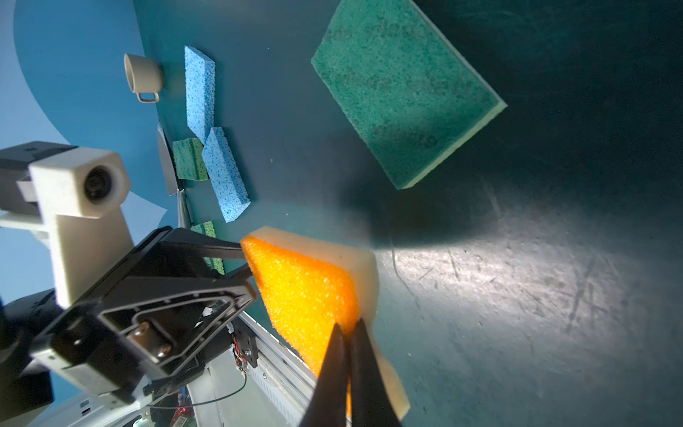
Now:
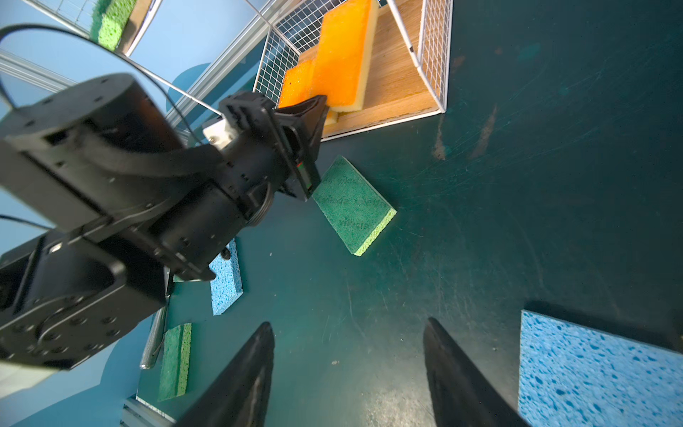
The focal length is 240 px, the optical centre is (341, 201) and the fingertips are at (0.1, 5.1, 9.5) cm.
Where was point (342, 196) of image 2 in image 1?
[378, 72]
